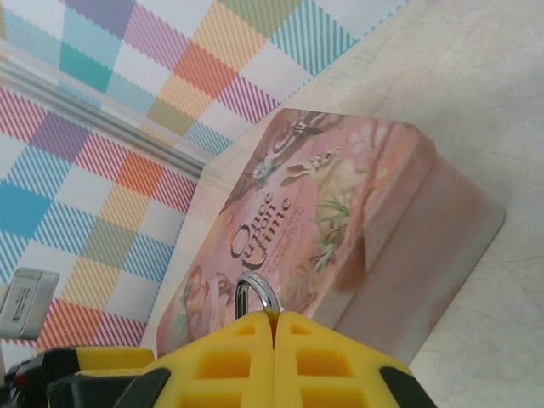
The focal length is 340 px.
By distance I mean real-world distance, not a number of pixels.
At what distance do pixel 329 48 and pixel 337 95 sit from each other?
103 mm

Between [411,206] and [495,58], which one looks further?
[495,58]

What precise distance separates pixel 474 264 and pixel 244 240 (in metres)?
0.143

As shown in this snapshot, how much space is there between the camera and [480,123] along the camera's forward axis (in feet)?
0.724

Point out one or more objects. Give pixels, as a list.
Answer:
- padlock (256, 293)

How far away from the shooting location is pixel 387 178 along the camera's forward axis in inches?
5.86

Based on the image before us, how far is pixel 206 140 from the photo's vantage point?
2.443 ft

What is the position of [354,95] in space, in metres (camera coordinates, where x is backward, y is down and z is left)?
(-0.367, -0.121, -0.096)

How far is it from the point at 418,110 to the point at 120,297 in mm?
657

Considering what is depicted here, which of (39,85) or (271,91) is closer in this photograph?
(271,91)

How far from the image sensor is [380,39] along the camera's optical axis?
0.373 m

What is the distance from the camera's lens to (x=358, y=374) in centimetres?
6.1

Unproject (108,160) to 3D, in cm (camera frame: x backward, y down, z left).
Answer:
(-74.3, -10.1, 35.7)

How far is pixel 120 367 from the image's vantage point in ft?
0.906

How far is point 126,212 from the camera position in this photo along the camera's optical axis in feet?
2.421

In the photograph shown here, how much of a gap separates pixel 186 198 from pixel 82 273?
0.281 m

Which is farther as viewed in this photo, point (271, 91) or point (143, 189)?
point (143, 189)

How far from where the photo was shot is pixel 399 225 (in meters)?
0.153
